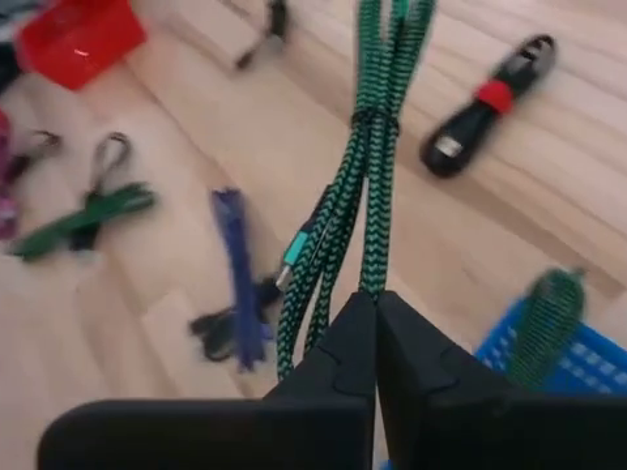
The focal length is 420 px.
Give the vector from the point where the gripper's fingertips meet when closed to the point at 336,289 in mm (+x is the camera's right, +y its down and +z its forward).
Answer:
(2, 20, 200)

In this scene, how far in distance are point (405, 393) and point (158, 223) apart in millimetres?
369

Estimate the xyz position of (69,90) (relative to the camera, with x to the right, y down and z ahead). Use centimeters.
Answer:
(-31.3, -18.6, 55.6)

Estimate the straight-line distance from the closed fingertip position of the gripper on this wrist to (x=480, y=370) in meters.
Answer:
0.045

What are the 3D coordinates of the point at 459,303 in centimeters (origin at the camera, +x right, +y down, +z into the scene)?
(9.6, 4.5, 27.3)

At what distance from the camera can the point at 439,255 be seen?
11.49 inches

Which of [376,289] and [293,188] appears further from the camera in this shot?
[293,188]

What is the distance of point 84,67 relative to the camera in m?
0.538

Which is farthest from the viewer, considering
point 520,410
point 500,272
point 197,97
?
point 197,97

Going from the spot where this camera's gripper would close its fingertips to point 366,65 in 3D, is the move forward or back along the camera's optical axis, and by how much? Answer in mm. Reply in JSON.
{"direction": "forward", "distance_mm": 19}

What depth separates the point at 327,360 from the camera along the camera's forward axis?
0.068m

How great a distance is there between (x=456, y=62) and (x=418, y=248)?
0.581 feet

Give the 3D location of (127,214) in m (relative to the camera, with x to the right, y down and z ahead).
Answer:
(-0.182, -0.020, 0.423)

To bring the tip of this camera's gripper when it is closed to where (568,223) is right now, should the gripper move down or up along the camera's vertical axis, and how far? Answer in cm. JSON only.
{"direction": "up", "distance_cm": 2.6}

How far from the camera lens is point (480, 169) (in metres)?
0.309

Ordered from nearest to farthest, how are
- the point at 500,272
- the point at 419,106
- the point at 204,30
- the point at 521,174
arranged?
the point at 500,272 → the point at 521,174 → the point at 419,106 → the point at 204,30

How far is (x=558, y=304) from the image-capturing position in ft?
0.622

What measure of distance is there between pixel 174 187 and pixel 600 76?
37.3 cm

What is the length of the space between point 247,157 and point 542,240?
0.850ft

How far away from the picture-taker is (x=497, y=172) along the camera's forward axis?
30.3 cm

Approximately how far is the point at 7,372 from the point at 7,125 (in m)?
0.335

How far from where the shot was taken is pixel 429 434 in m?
0.062

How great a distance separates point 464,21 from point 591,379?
32.0cm

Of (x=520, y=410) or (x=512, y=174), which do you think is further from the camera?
(x=512, y=174)

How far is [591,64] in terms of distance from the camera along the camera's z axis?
31.3 centimetres

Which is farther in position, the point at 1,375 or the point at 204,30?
the point at 204,30

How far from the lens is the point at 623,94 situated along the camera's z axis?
0.962 feet
